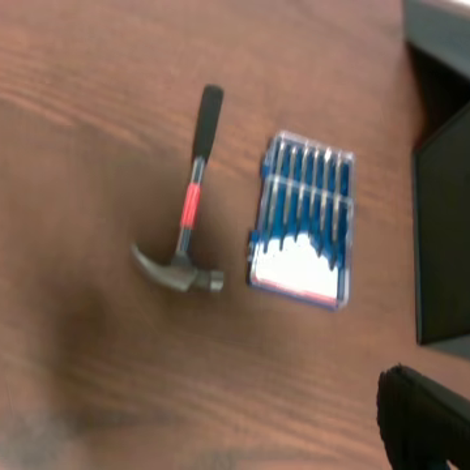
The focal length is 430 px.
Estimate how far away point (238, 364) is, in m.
0.272
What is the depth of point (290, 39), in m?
0.416
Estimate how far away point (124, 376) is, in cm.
25.7
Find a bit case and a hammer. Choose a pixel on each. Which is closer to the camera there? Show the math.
Bit case: at (303, 234), depth ≈ 31.3 cm
Hammer: at (178, 274), depth ≈ 27.5 cm
Comparison: 27.5 < 31.3
Closer to the camera: hammer
